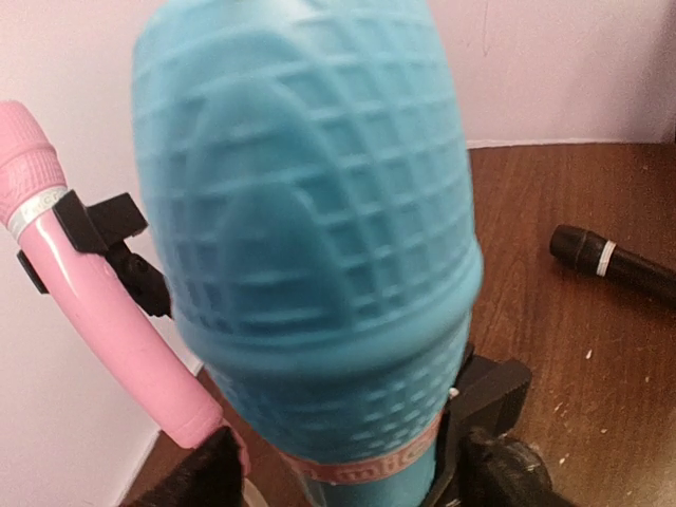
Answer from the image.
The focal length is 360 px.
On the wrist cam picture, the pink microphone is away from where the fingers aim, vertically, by 25 mm up.
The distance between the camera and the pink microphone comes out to 128 mm.
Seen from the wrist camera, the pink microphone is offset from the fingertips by 119 mm to the left.
